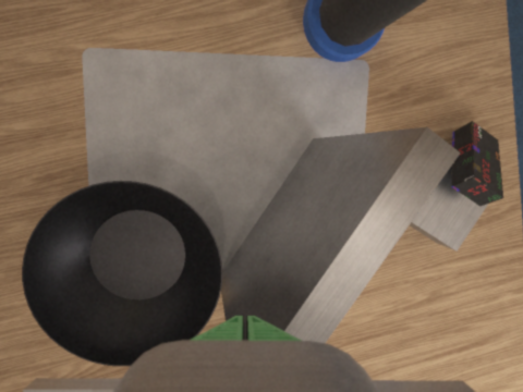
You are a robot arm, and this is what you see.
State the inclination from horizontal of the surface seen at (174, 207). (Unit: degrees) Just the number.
56
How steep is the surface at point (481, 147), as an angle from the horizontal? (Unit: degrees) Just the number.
35
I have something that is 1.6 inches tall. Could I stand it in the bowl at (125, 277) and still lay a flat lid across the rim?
yes
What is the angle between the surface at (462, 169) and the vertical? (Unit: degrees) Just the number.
0
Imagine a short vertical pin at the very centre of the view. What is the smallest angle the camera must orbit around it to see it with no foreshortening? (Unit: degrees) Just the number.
76
